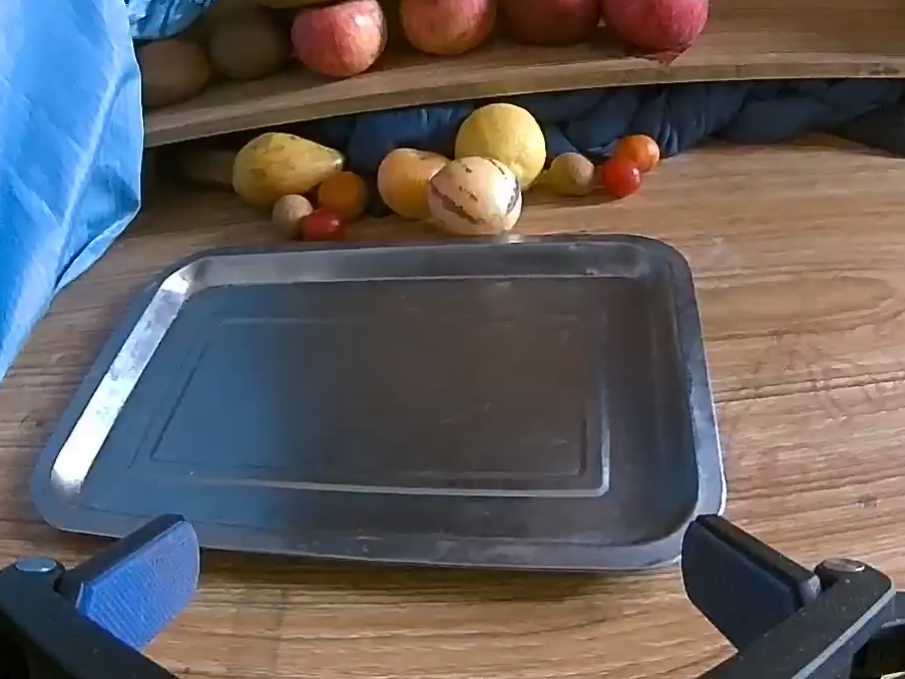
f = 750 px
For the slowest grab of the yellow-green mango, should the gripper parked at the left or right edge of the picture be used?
right
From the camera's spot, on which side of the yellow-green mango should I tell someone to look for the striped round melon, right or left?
right
